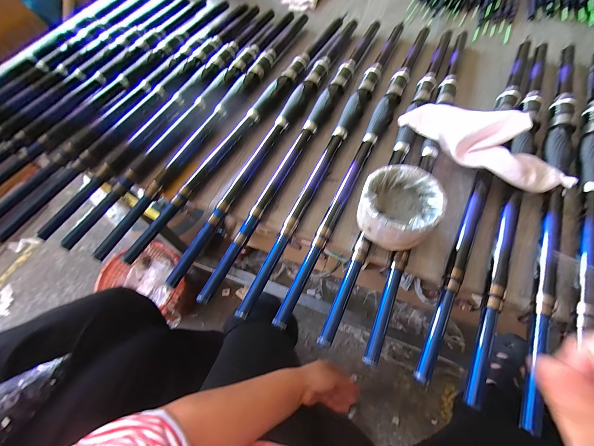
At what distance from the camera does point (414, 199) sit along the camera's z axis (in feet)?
0.946

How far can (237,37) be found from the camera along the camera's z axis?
542mm

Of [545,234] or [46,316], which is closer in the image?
[545,234]

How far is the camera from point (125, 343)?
51.7 centimetres

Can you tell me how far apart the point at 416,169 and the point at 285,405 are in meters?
0.394

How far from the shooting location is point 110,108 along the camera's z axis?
456 mm

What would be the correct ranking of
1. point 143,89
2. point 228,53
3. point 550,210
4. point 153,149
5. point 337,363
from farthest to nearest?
1. point 337,363
2. point 228,53
3. point 143,89
4. point 153,149
5. point 550,210

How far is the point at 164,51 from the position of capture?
524mm

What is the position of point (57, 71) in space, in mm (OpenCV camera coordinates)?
(-456, -288, 496)

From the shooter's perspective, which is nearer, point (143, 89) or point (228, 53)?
point (143, 89)

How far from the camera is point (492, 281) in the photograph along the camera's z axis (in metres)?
0.278

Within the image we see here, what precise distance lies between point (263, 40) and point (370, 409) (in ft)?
3.594

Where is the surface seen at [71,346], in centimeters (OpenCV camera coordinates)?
(-40.8, 22.3, 47.1)

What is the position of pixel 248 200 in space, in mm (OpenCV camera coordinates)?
(-69, -32, 374)

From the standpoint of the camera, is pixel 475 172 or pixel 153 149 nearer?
pixel 475 172

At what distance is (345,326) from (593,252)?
825 millimetres

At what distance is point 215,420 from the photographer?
0.339 meters

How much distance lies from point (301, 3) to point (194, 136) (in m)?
0.485

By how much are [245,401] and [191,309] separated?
73.0 cm

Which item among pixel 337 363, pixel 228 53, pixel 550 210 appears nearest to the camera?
pixel 550 210

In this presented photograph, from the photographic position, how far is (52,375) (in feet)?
1.445

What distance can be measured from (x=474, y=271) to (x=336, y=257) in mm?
684

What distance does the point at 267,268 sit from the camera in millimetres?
297
